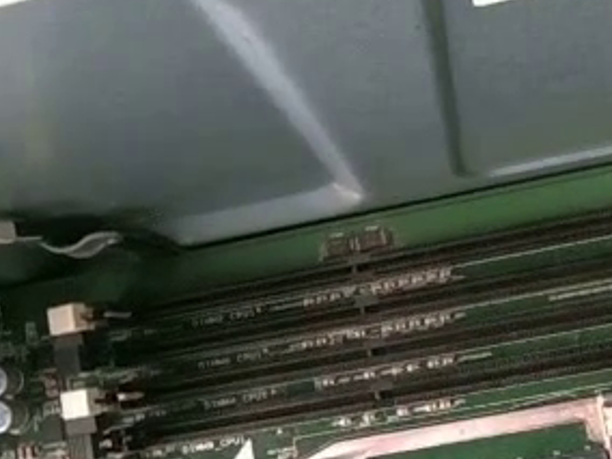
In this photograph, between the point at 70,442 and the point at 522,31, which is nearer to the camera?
the point at 522,31

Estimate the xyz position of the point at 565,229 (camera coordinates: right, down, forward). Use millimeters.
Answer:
(60, 0, 195)

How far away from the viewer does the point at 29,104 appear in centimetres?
12.0

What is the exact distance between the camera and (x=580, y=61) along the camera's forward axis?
0.132 meters

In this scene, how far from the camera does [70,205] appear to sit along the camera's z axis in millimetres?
175

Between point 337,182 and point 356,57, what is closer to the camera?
point 356,57

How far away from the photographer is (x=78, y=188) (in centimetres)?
16.4

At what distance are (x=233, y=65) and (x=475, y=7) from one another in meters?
0.032

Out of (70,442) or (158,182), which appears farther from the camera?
(70,442)

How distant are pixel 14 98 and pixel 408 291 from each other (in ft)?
0.359

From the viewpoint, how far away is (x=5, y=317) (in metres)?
0.224

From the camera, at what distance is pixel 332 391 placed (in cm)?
20.2

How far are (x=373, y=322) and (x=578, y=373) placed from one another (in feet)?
0.161

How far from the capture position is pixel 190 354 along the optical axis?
21.1 centimetres

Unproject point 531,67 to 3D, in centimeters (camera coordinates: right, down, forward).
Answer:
(3.5, -2.5, 13.2)

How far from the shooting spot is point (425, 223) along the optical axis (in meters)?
0.204

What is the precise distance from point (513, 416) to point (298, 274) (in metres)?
0.061

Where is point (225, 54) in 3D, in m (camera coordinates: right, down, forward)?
(-0.010, -0.022, 0.112)

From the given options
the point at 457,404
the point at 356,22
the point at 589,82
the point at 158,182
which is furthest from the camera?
the point at 457,404

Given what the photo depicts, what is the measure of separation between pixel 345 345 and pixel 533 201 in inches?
2.20

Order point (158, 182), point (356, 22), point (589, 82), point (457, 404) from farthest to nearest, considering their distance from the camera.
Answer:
point (457, 404)
point (158, 182)
point (589, 82)
point (356, 22)

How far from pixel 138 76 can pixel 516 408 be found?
0.121m

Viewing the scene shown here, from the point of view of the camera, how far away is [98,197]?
0.172 meters
